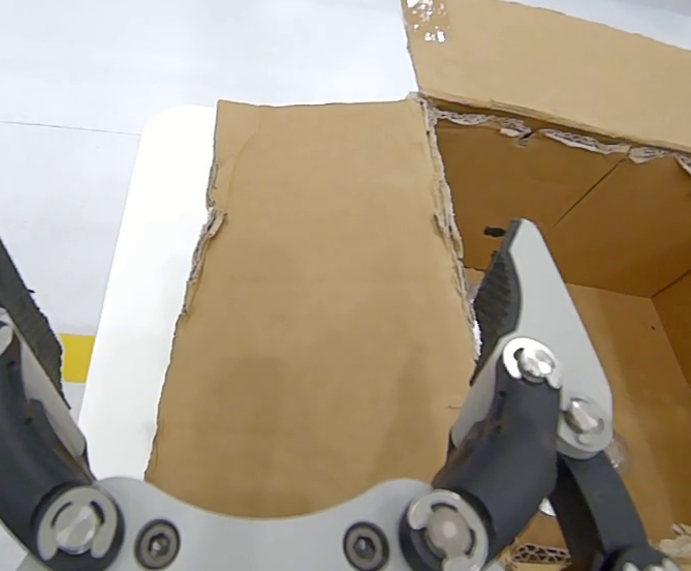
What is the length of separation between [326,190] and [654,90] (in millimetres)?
271

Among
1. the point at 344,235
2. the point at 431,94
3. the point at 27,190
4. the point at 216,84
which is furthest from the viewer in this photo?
the point at 216,84

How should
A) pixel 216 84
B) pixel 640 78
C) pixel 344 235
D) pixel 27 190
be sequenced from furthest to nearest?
pixel 216 84, pixel 27 190, pixel 640 78, pixel 344 235

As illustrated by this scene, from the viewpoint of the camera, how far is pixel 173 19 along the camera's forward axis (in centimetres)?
152.1

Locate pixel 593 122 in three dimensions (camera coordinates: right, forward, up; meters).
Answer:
(0.156, 0.324, 0.102)

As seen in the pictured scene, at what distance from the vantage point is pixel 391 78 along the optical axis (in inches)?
67.04

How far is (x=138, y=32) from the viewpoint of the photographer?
1.427 meters

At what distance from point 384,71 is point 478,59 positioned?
1.520 m

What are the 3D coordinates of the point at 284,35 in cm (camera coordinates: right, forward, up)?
(-20.4, 165.2, 88.8)

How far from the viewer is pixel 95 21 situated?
1.394 m

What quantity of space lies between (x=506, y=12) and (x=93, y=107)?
121.7cm

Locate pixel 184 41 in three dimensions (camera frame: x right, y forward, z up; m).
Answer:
(-0.521, 1.475, 0.798)

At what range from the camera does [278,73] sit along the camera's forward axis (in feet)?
5.021

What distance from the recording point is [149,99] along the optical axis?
1.296 meters

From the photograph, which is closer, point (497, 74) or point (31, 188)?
point (497, 74)

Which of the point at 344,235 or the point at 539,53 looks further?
the point at 539,53

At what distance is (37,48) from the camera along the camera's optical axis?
1.256 metres

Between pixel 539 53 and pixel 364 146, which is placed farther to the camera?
pixel 539 53

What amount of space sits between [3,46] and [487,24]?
1.506 m

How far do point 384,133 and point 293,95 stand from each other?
1333 mm

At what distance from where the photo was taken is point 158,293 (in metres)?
0.345

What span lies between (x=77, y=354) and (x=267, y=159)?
831 millimetres

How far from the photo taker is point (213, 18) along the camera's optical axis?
62.53 inches
